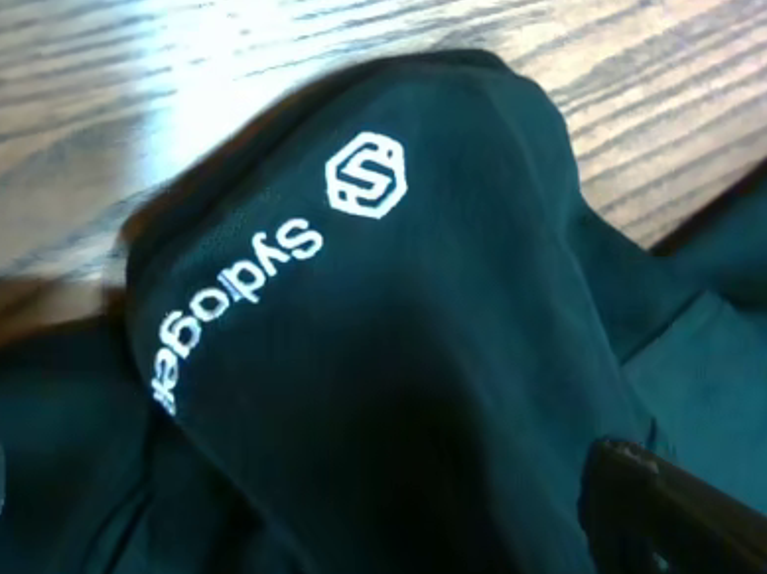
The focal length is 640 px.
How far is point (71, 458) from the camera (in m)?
0.15
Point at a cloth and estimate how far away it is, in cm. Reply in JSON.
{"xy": [296, 515], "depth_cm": 14.1}
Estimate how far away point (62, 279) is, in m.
0.16
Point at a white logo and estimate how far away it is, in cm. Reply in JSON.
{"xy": [363, 172], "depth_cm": 13.7}
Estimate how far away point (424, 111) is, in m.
0.14
